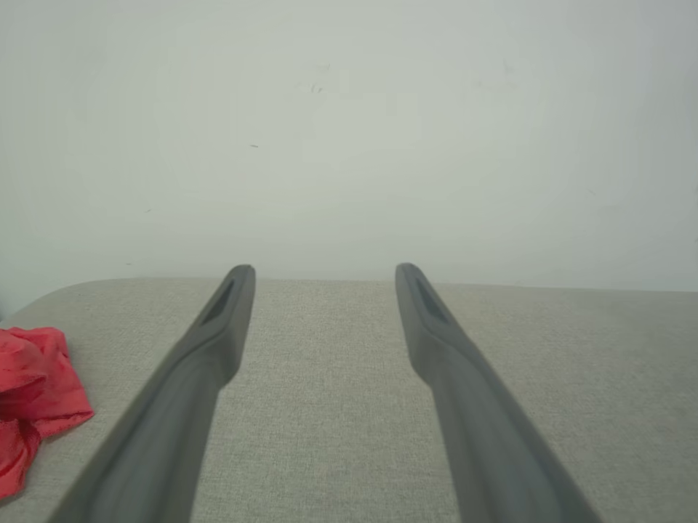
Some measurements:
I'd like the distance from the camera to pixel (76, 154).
596 millimeters
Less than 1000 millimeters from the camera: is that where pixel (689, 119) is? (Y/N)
Y
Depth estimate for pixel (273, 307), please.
422 millimeters
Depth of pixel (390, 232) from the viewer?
667 millimeters
